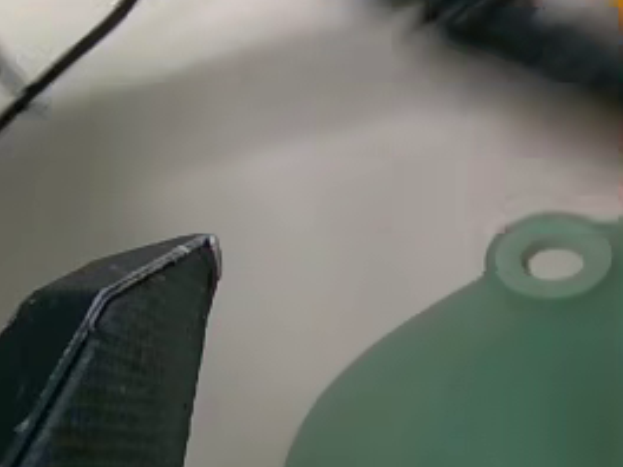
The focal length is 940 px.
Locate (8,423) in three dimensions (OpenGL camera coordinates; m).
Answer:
(-0.020, -0.013, -0.067)

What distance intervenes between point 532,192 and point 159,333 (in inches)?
8.41

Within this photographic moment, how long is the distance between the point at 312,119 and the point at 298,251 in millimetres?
64

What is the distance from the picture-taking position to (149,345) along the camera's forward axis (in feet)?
0.273

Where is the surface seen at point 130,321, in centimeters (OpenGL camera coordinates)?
(-1.4, -0.7, -8.0)

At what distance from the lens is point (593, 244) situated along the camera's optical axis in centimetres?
25.7

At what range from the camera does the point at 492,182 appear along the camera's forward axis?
290mm

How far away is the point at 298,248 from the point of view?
0.292 meters

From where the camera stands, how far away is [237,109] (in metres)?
0.348

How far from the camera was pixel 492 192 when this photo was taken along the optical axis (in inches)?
11.32

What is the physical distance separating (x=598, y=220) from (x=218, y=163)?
13.5cm

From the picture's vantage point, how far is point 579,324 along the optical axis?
0.239 metres

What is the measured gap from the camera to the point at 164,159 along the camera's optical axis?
33.9 centimetres

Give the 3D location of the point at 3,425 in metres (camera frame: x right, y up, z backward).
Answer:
(-0.020, -0.013, -0.067)

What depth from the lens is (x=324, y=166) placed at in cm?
31.7
